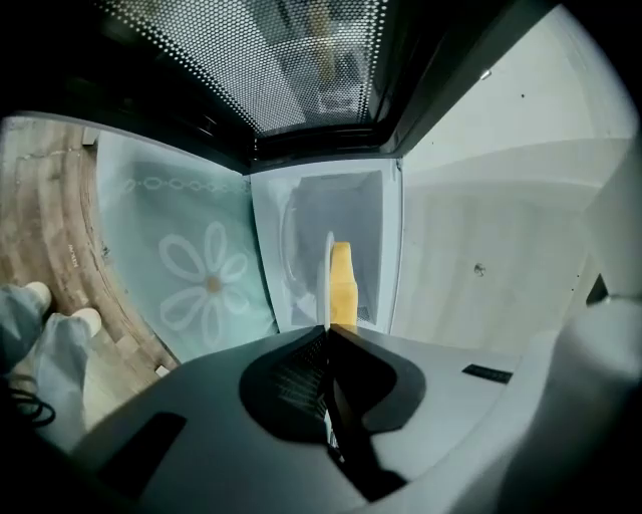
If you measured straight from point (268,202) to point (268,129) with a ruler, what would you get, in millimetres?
Around 116 millimetres.
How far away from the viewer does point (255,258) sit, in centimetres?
About 26.1 centimetres from the camera.
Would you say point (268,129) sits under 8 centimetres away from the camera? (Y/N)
N.
